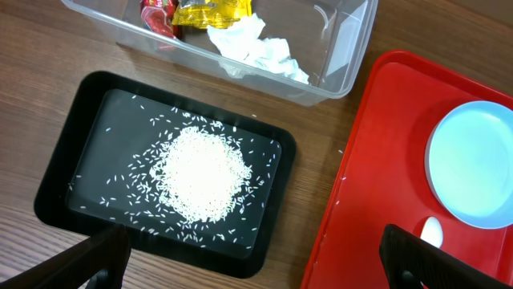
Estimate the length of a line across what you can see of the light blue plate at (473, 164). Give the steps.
Actual span ≈ 17.8 cm
Edge pixels: (468, 103), (468, 224)
Span in pixels = 224 - 103 = 121 px
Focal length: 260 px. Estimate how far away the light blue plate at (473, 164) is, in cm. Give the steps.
Depth = focal length * actual span / span in pixels = 260 * 17.8 / 121 = 38.2 cm
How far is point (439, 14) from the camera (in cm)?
41.1
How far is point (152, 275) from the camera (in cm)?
32.8
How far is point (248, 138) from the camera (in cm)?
35.4
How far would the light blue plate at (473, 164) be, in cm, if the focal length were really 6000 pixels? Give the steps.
Depth = focal length * actual span / span in pixels = 6000 * 17.8 / 121 = 882.6 cm
